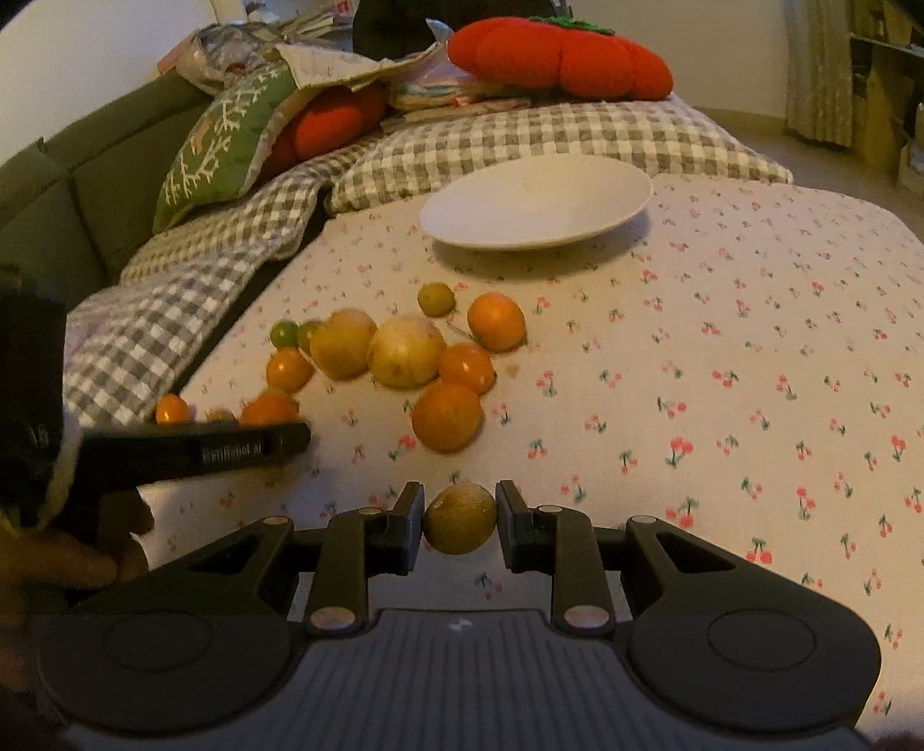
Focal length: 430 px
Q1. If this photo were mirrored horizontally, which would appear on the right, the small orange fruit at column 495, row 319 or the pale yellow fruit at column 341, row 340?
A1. the pale yellow fruit

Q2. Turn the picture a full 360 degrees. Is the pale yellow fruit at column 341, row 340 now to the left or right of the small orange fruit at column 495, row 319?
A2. left

